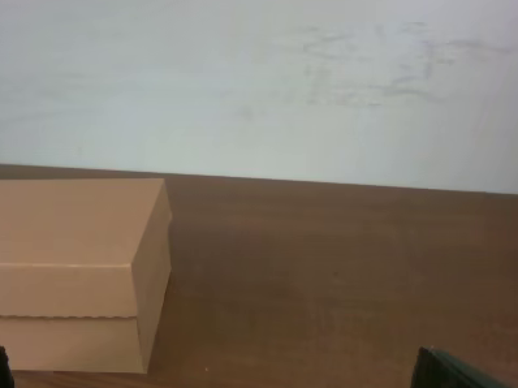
Looking down the gripper's axis, the fingertips are behind the box near (21, 264) by 154 millimeters.
In this image, the box near (21, 264) sits on the gripper's left.
